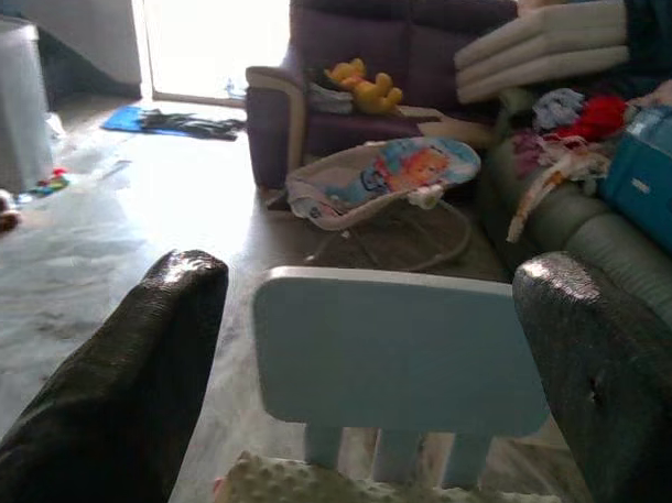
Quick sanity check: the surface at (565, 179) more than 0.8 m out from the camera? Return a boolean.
True
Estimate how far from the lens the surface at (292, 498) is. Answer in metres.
I'd estimate 0.481 m.
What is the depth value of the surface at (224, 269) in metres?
It's 0.102 m away.
